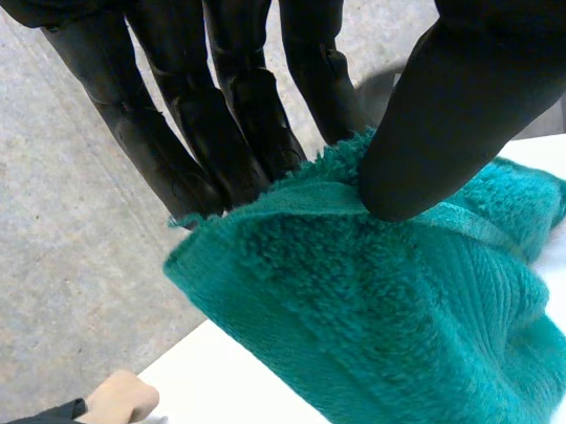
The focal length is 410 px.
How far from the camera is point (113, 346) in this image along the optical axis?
709 millimetres

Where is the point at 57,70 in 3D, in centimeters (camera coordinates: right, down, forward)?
(-35.5, -22.2, 66.3)

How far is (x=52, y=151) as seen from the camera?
662 mm

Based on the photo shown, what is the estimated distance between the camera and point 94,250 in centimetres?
69.3

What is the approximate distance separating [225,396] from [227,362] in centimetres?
7.5

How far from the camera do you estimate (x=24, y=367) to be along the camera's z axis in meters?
0.646

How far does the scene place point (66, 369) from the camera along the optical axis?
674 mm

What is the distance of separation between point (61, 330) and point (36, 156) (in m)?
0.281

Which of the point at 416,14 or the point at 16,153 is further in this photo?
the point at 416,14

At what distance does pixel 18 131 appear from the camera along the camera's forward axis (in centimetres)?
63.7

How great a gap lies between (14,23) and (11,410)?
594 millimetres

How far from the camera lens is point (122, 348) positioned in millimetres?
716

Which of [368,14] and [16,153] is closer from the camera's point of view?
[16,153]

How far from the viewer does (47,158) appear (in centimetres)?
65.7

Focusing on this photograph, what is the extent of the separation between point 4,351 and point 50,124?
360 mm

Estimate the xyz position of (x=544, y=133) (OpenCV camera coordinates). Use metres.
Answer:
(0.910, -0.274, 1.408)

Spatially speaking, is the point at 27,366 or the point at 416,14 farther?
the point at 416,14

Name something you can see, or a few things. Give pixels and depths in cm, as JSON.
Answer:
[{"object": "beige cloth", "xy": [116, 398], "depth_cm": 47.8}]
